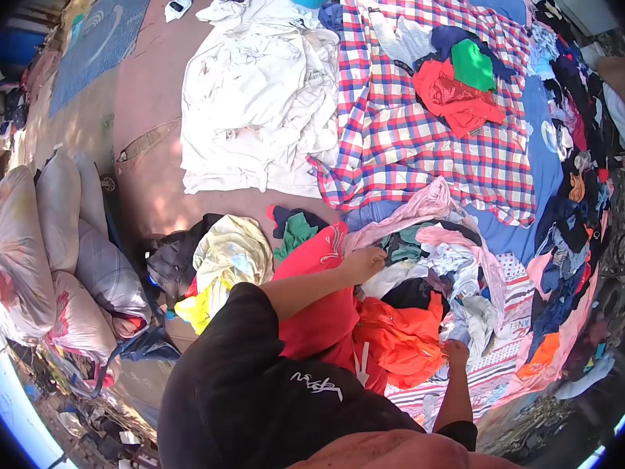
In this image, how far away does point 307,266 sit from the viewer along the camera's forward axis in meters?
0.69

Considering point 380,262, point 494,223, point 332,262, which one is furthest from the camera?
point 494,223

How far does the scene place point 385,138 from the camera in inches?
39.79

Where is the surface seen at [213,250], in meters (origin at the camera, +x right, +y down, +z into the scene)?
(-0.481, 0.082, 1.100)

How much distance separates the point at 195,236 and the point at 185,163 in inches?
16.36

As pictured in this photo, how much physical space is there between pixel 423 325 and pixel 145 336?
61.07 inches

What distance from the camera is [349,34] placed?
846mm

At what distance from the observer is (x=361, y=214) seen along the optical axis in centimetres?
113.3

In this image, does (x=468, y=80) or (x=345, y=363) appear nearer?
(x=345, y=363)

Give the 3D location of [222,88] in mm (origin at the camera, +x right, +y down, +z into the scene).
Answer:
(-414, -653, 885)

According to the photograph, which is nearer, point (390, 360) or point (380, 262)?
point (380, 262)

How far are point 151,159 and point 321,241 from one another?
1153 mm

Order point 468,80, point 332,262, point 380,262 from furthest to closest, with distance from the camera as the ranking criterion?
point 468,80, point 332,262, point 380,262

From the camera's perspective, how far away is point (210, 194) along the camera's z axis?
47.30 inches

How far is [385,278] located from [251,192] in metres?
0.77

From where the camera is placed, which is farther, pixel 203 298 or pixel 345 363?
pixel 203 298

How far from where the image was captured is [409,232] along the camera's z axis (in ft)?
3.38

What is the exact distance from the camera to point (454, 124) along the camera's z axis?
925mm

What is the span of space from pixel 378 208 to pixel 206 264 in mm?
870

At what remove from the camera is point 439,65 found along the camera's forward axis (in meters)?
0.76

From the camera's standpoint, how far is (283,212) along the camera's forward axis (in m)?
1.15

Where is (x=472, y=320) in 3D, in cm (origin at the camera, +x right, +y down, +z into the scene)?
(79.8, 44.5, 95.1)

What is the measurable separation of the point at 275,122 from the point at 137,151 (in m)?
0.99
